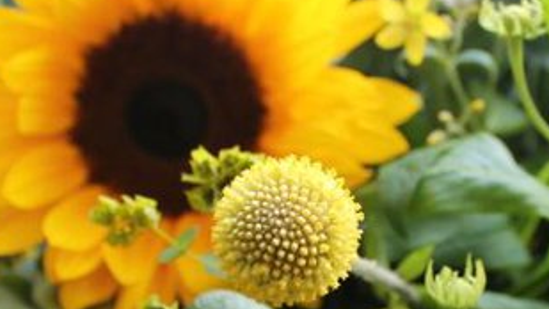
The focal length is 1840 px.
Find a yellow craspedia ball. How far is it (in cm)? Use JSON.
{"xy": [286, 231], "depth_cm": 37.0}
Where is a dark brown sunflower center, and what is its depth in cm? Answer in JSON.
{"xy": [162, 105], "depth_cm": 47.1}
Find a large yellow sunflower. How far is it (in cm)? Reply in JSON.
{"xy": [153, 71], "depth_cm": 46.7}
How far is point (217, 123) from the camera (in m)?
0.47
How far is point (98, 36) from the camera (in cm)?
45.6
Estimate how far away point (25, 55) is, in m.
0.44
